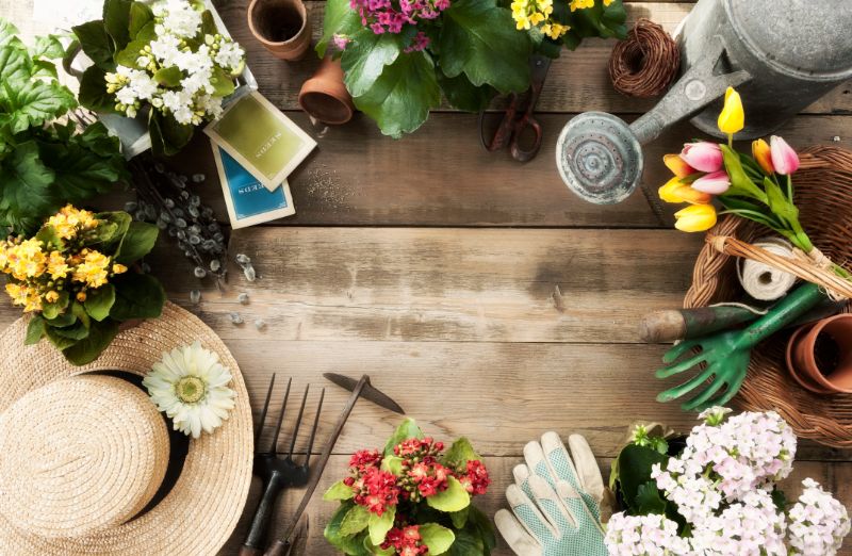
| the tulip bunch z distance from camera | 1.1 meters |
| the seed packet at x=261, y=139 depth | 1.3 meters |
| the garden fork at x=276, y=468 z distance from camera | 1.2 meters |
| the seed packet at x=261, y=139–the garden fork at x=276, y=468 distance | 0.4 meters |
